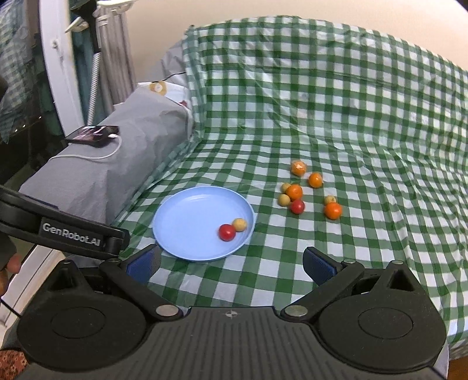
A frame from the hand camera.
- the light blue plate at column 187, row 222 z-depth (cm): 43.1
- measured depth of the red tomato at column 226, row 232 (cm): 39.0
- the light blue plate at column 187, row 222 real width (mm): 196
